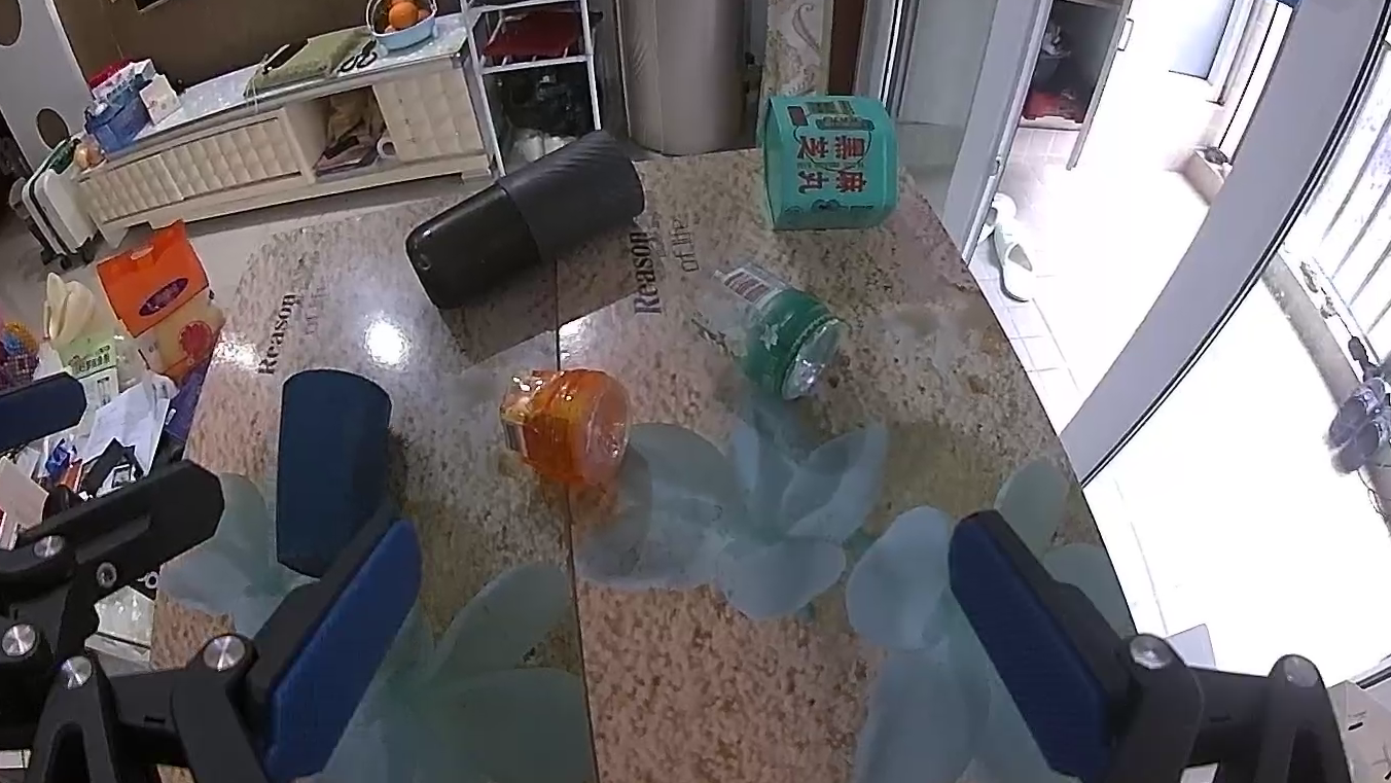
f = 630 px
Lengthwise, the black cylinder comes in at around 177 mm.
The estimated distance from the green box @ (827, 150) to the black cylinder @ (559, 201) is 198 mm.
